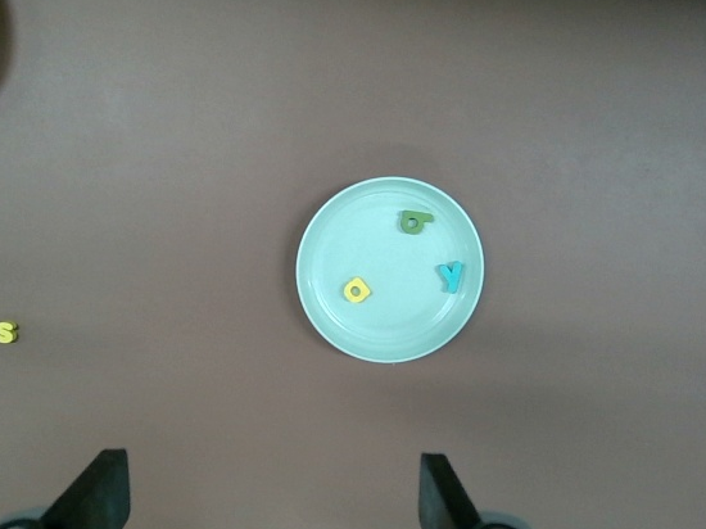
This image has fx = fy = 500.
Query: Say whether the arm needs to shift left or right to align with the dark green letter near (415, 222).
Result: Right
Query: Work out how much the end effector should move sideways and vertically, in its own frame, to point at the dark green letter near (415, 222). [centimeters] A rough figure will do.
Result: 13 cm right and 8 cm up
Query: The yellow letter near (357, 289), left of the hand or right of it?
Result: Right
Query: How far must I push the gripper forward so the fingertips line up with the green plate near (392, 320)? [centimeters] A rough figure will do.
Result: Approx. 39 cm
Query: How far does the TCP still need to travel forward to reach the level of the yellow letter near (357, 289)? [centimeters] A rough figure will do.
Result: Approx. 38 cm
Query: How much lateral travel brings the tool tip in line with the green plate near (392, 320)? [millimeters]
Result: 104 mm right
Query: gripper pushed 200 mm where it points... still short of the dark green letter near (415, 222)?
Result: Yes
